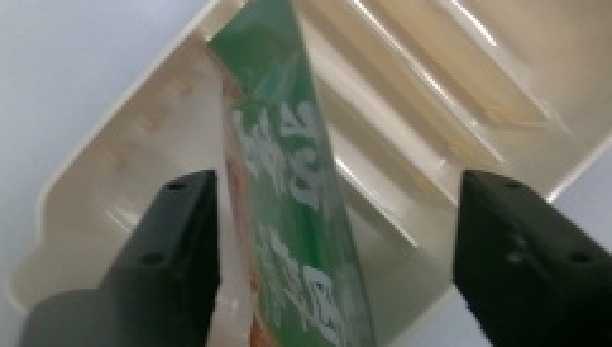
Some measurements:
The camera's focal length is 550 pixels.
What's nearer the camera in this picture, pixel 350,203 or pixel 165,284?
Of pixel 350,203 and pixel 165,284, the one in front from the camera's view is pixel 165,284.
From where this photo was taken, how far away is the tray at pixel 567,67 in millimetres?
The tray at pixel 567,67 lies at roughly 244 millimetres from the camera.
